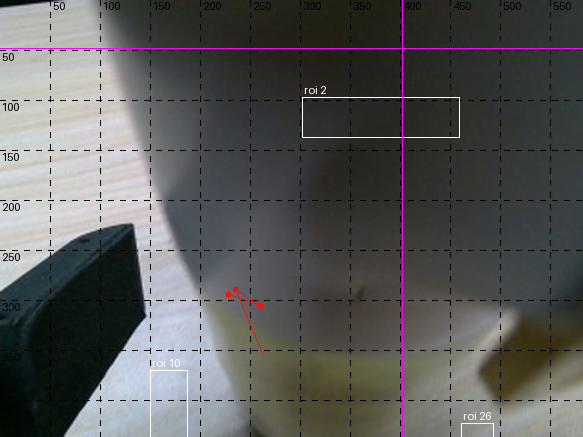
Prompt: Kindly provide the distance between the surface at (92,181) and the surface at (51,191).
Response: 0.019 metres

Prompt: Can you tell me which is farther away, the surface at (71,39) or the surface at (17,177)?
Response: the surface at (71,39)

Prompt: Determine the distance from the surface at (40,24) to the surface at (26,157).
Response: 0.183 metres

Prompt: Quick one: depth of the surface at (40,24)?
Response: 0.329 metres

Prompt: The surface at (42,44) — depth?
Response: 0.305 metres

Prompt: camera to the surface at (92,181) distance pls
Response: 0.204 metres

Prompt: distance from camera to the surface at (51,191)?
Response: 0.199 metres

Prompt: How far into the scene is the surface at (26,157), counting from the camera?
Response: 0.216 metres

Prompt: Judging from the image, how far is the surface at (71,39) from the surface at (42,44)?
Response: 0.021 metres

